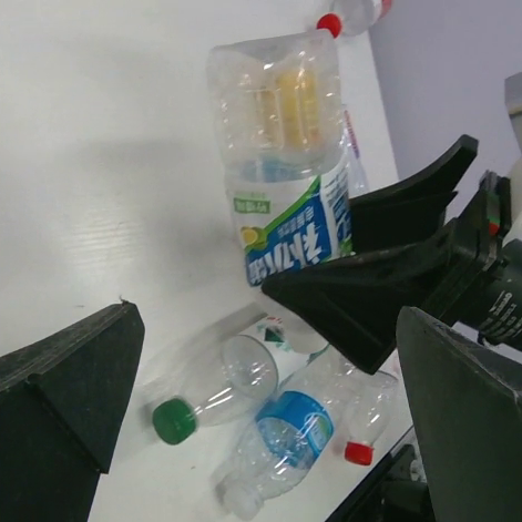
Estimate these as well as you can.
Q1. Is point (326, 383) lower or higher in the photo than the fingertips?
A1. lower

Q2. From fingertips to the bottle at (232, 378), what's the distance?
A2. 270 mm

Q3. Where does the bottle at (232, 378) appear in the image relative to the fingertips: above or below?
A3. below

